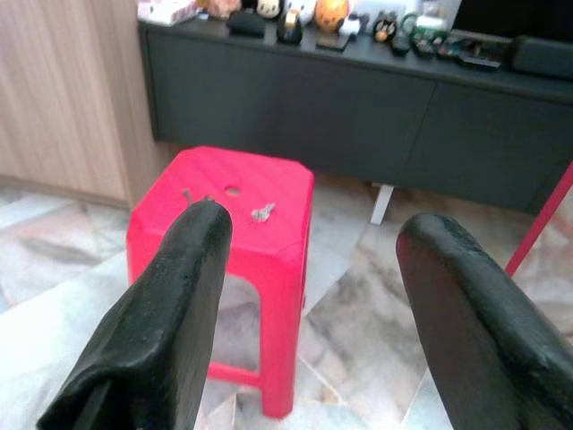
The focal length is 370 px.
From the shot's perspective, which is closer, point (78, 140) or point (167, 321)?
point (167, 321)

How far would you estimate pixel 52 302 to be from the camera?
3.015 feet

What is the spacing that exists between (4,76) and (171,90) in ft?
1.337

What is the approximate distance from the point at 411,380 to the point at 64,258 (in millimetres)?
985

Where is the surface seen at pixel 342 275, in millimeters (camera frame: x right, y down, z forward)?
(160, 191, 1110)

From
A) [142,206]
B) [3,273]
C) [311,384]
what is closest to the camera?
[142,206]

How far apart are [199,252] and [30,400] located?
3.024 ft

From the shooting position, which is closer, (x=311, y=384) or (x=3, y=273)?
(x=311, y=384)

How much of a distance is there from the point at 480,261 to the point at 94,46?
38.95 inches

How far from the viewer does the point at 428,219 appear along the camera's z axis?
95 millimetres

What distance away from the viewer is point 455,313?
0.072 meters

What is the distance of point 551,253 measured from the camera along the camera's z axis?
16.51 inches

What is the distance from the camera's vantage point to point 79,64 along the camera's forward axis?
871 mm

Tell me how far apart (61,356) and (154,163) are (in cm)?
62.2

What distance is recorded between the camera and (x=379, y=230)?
1.294 m

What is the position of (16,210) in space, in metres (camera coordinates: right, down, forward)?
(-0.876, -0.008, 1.161)

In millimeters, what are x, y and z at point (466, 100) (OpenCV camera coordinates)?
(446, -283, 920)

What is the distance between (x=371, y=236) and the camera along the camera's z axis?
4.145 ft

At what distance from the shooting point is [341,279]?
1.097 m

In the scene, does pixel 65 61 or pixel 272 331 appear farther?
pixel 65 61

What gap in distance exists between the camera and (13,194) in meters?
1.218

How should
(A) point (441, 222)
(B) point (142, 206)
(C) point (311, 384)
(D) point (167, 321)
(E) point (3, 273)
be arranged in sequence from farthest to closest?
(E) point (3, 273) → (C) point (311, 384) → (B) point (142, 206) → (A) point (441, 222) → (D) point (167, 321)

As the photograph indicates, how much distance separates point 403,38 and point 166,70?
0.705 meters
